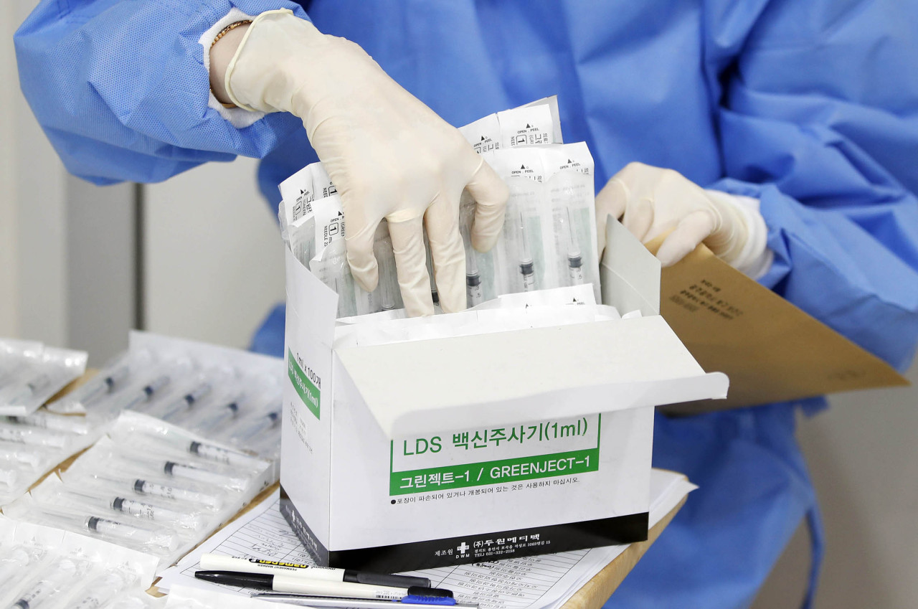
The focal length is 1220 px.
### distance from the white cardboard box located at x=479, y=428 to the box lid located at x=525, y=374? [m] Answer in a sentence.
The distance from the white cardboard box located at x=479, y=428 to the box lid located at x=525, y=374 is 0.034 m.

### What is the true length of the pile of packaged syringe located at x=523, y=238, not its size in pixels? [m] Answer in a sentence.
In real life, the pile of packaged syringe located at x=523, y=238 is about 0.168 m long.

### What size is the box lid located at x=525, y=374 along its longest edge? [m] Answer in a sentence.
The span of the box lid located at x=525, y=374 along its longest direction is 0.176 m.

